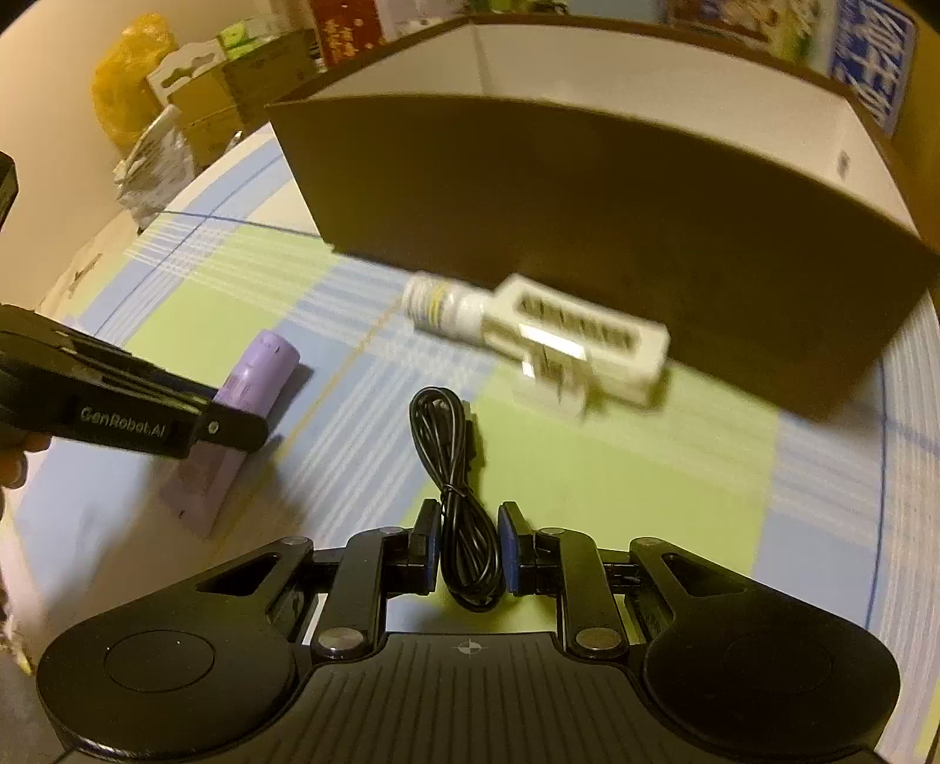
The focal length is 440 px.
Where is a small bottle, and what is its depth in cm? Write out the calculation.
Pixel: (442, 306)
Opposite edges: (438, 333), (451, 279)
Size in pixels = sqrt((451 - 438)^2 + (333 - 279)^2) = 56 px
Actual size: about 2.9 cm
Depth = focal length * actual size / size in pixels = 440 * 2.9 / 56 = 22.8 cm
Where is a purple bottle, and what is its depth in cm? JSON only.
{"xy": [197, 489], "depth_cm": 18.4}
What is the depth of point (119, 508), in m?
0.198
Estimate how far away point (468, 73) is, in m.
0.329
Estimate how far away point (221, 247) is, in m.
0.326
